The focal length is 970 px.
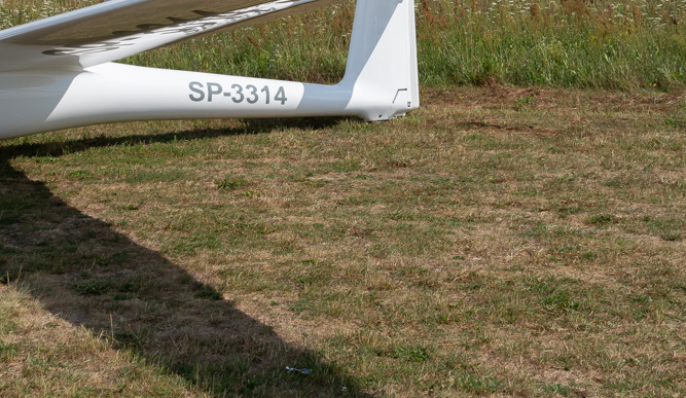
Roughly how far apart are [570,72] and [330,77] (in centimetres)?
282

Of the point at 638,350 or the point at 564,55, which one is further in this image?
the point at 564,55

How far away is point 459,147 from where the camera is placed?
846 centimetres

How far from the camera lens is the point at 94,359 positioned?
4.17m

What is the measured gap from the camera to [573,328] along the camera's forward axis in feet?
14.9

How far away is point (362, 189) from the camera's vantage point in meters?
7.14

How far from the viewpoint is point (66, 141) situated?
344 inches

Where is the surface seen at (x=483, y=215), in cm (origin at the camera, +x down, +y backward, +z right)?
(10, -648, 93)

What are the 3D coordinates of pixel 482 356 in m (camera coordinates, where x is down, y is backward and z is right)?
(0.67, -4.26, 0.60)

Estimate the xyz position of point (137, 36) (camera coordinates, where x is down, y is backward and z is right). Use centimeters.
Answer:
(-117, -682, -148)

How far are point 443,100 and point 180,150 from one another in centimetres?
340

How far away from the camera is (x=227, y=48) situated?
1193 cm

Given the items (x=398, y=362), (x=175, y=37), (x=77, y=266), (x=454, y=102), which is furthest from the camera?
(x=454, y=102)

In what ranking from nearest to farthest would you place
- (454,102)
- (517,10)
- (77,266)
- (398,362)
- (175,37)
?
(398,362) < (77,266) < (175,37) < (454,102) < (517,10)

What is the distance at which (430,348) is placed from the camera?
4344 mm

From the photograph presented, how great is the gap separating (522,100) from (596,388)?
22.7ft

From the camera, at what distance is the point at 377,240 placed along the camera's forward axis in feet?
19.5

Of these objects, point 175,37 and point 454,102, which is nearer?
point 175,37

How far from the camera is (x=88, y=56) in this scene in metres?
7.31

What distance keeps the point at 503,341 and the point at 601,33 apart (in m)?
8.61

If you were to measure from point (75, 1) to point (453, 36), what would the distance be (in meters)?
5.17

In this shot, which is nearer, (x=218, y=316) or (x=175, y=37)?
(x=218, y=316)

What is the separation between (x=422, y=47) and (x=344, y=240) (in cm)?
659
